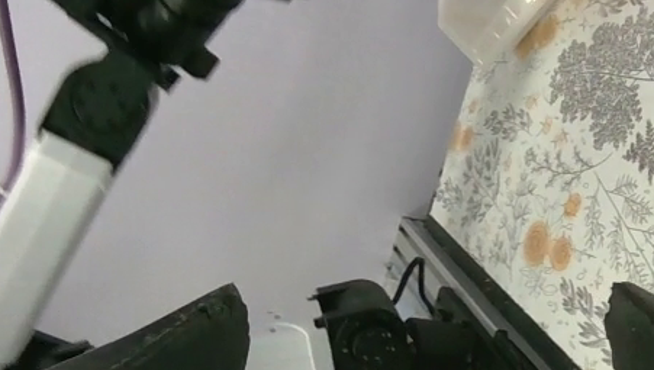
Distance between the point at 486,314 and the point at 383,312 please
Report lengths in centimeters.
10.0 centimeters.
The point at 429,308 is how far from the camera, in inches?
25.8 inches.
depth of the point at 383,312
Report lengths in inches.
21.1 inches.
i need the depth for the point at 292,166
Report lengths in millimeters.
823 millimeters.
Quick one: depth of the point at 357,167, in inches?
33.0 inches.
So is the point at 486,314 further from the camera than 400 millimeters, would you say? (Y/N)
Y.
